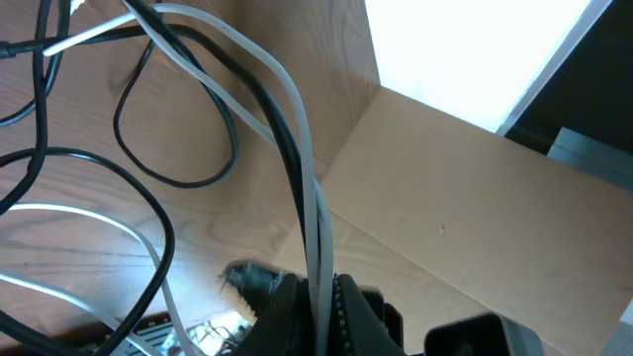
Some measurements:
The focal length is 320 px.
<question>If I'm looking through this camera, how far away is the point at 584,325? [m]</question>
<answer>0.724 meters</answer>
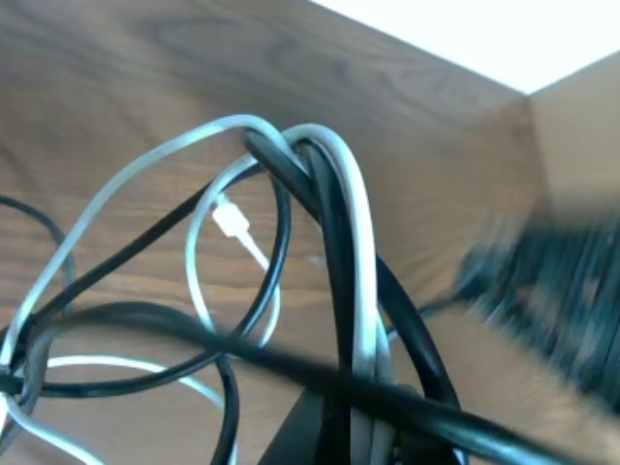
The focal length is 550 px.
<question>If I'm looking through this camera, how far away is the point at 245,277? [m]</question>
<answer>0.480 meters</answer>
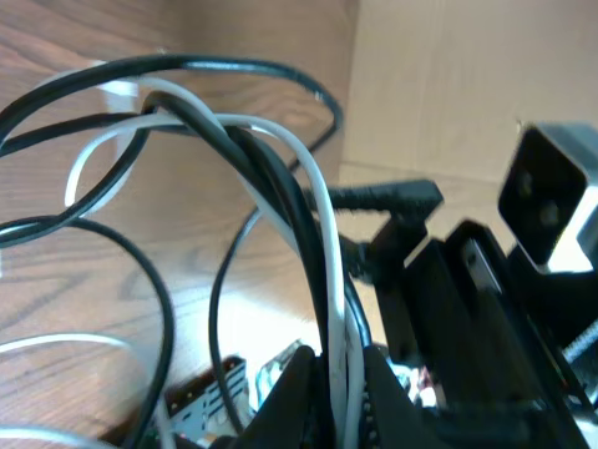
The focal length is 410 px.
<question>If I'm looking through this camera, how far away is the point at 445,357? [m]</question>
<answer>0.165 meters</answer>
